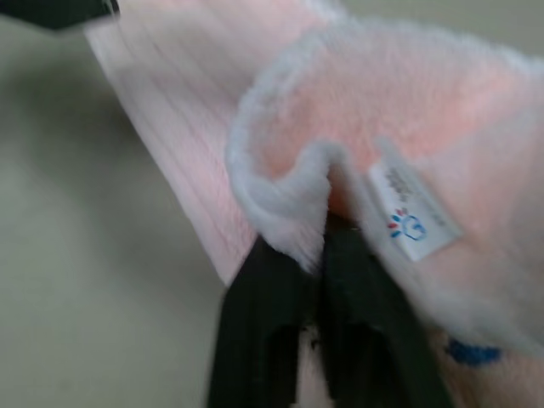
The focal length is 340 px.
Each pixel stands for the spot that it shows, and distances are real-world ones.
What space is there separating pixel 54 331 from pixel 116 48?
0.440 ft

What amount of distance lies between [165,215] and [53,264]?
0.160 feet

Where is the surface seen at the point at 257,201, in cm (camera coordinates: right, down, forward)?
(-0.2, 0.0, 6.8)

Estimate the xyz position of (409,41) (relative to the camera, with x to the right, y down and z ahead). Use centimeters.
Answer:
(4.2, -4.8, 9.8)

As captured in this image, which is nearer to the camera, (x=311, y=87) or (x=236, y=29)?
(x=311, y=87)

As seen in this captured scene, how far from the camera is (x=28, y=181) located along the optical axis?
15.1cm

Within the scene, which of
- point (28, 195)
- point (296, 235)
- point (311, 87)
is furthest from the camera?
point (28, 195)

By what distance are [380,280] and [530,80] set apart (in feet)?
0.262

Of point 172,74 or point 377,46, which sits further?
point 172,74

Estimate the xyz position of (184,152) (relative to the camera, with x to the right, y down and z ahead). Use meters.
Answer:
(-0.031, -0.019, 0.128)

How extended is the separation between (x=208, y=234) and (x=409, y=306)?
0.225ft

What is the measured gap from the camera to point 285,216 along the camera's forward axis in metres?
0.066

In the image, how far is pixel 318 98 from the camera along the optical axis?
9.5 centimetres

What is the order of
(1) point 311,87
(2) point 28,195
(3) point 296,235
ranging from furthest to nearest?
(2) point 28,195 → (1) point 311,87 → (3) point 296,235

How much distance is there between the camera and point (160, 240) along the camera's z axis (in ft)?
0.397

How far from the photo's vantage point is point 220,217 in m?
0.110

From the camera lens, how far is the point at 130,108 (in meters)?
0.151

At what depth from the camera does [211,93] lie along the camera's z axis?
5.67 inches

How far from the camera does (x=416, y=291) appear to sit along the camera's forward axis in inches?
2.65

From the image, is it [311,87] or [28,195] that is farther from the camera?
[28,195]

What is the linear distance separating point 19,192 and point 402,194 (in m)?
0.158

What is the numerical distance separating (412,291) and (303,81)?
0.061m

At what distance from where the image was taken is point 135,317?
0.111 m
